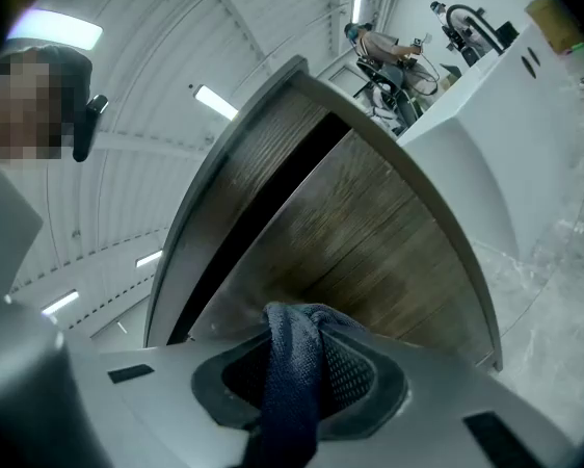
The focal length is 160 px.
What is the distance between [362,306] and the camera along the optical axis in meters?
0.143

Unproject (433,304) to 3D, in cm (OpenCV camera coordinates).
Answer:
(15.7, 7.5, 12.6)

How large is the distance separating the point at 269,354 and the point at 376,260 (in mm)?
116

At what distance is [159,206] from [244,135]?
3.491m

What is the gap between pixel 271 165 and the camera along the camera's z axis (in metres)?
0.131

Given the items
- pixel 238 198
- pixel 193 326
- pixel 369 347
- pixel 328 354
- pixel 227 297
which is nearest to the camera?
pixel 369 347

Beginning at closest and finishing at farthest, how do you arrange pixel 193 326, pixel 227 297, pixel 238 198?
pixel 238 198, pixel 227 297, pixel 193 326

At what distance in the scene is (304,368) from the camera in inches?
2.98

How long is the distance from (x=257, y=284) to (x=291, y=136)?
5.72 inches

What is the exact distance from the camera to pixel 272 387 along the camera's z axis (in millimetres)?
71

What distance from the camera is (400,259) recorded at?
0.127m

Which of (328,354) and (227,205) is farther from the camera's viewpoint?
(227,205)

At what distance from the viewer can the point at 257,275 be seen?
158 millimetres

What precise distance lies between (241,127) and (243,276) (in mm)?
147

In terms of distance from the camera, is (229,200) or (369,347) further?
(229,200)

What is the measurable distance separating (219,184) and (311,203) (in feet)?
0.292

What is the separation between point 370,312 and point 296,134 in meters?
0.185

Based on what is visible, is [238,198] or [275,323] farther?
[238,198]

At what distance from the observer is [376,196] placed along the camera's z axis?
121 mm

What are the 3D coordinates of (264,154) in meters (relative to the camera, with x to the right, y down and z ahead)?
(-0.024, -0.070, 0.130)

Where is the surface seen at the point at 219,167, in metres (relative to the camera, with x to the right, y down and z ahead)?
(-0.069, -0.064, 0.140)

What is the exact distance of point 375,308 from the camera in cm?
14.0

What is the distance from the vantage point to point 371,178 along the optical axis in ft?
0.392
